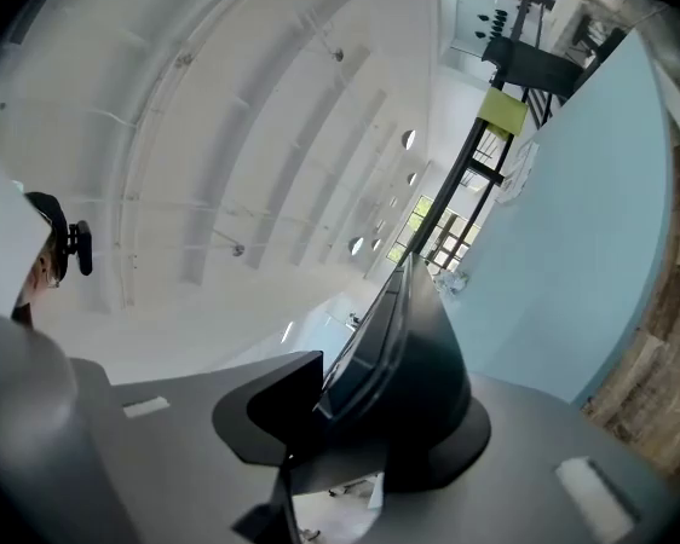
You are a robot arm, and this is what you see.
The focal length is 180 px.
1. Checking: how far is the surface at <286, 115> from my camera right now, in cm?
Roughly 229.5 cm from the viewpoint.
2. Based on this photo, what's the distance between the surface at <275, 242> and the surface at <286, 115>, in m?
approx 2.475 m
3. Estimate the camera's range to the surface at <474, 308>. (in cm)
It's 42.6 cm away.
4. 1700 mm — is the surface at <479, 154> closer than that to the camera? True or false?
False.
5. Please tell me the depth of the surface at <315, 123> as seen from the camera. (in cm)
The depth is 284.2 cm.
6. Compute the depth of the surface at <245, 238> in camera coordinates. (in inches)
Depth: 121.6 in.
